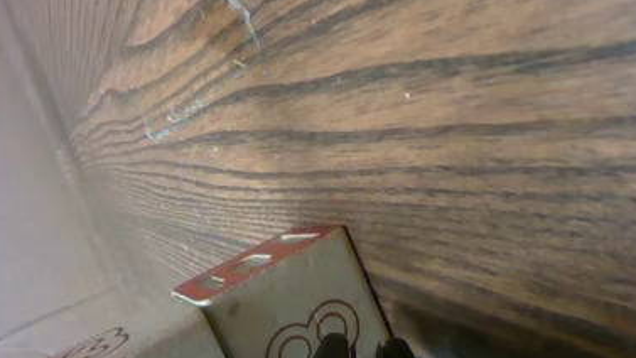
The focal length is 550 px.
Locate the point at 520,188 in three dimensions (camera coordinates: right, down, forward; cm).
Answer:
(2.4, 0.1, 6.3)

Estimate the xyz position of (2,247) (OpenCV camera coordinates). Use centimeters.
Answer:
(-45.3, 9.8, 84.9)

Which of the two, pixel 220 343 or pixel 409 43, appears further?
pixel 220 343

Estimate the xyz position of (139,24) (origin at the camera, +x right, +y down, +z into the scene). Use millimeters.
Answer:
(-54, -48, 174)

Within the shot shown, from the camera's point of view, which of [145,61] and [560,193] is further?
[145,61]

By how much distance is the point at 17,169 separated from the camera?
2.790ft

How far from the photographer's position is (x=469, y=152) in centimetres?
6.8

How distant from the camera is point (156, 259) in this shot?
1.127 ft

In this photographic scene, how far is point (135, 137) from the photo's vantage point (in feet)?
0.807

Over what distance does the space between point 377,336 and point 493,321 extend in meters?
0.031

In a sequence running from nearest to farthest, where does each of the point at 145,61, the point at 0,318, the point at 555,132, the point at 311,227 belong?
the point at 555,132, the point at 311,227, the point at 145,61, the point at 0,318

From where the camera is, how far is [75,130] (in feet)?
1.457

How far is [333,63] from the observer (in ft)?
0.287

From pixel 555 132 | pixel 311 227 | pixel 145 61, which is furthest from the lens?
pixel 145 61

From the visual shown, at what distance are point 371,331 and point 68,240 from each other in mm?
855

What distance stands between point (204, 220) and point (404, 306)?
0.115 m

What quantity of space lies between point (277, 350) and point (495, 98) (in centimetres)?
5.9

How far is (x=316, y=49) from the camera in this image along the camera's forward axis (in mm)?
90

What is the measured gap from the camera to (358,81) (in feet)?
0.273

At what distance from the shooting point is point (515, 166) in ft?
0.204

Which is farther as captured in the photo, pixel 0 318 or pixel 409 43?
pixel 0 318

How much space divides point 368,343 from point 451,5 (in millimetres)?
66

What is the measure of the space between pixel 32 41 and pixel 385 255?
1.449 feet
